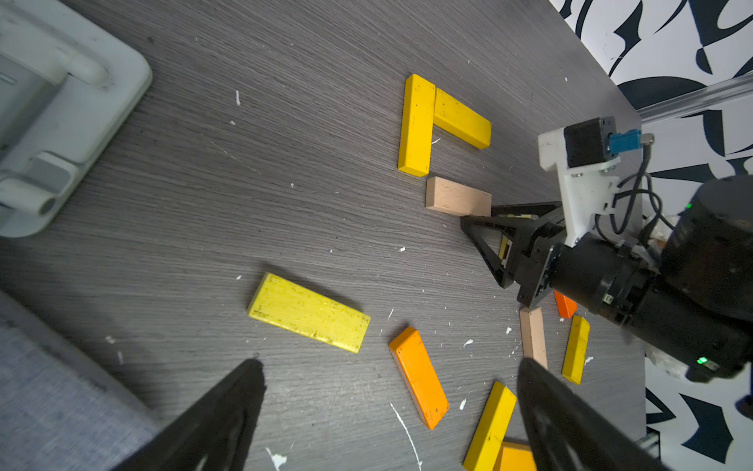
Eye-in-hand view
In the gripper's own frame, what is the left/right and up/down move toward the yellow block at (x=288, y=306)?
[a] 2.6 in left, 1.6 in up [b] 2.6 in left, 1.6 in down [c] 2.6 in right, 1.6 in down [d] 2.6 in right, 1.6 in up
b
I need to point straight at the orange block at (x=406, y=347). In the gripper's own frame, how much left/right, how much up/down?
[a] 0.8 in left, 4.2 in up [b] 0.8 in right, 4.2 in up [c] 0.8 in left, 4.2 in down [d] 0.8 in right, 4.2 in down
d
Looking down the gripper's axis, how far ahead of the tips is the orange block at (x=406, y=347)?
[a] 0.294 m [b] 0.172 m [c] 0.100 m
c
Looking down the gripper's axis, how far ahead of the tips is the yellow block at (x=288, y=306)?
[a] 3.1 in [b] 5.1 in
a
